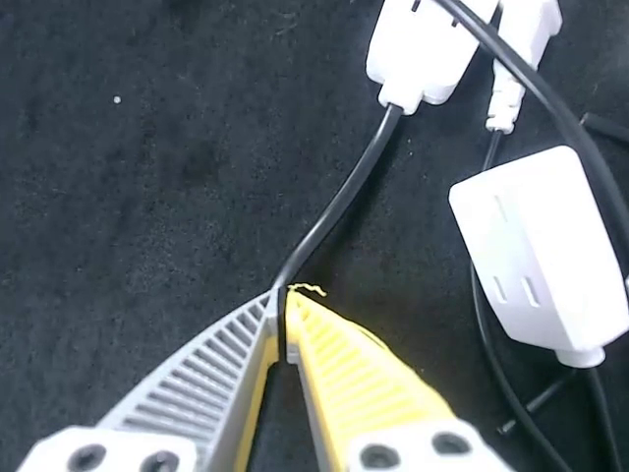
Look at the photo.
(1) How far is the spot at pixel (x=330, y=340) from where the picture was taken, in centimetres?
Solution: around 10 centimetres
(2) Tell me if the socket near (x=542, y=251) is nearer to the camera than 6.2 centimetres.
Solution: nope
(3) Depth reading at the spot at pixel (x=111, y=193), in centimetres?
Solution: around 14 centimetres
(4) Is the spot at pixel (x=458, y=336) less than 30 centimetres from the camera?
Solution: yep
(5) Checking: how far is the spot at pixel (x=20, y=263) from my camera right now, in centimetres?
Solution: around 14 centimetres
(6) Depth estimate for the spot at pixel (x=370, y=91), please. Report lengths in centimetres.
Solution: around 15 centimetres
